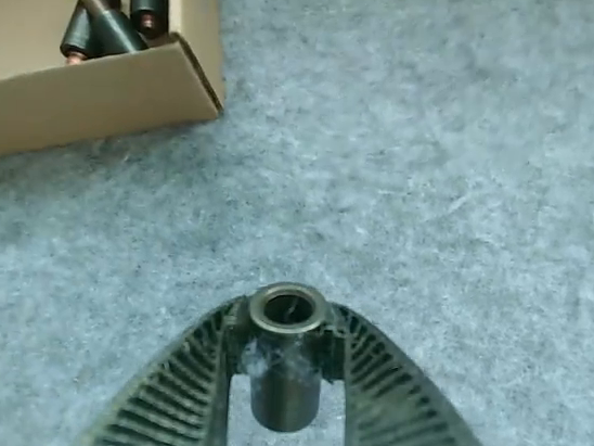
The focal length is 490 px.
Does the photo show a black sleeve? Yes.
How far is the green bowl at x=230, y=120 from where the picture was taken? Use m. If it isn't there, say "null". null
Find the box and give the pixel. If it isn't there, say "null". x=75, y=105
